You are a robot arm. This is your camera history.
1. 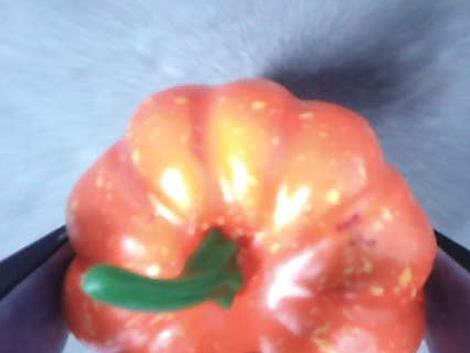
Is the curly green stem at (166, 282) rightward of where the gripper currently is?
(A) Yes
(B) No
(B)
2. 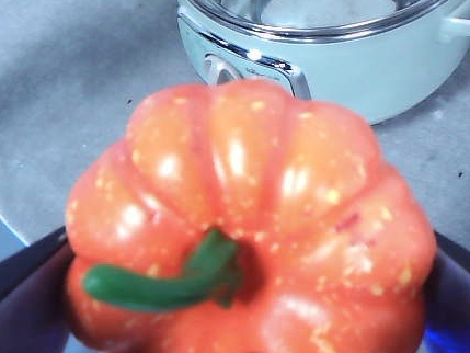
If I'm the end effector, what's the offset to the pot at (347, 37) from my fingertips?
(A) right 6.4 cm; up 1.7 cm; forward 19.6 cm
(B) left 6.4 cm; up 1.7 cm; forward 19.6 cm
(A)
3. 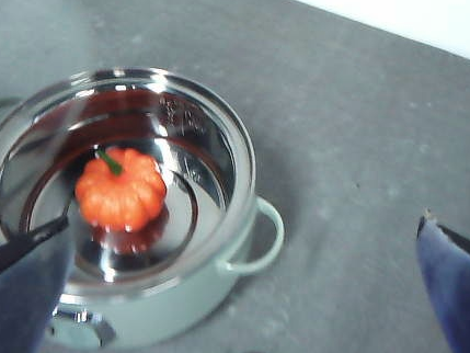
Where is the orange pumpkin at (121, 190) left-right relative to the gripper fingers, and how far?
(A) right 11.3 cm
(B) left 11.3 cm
(B)
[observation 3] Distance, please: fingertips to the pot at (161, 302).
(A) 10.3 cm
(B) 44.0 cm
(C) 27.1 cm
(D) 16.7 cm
(C)
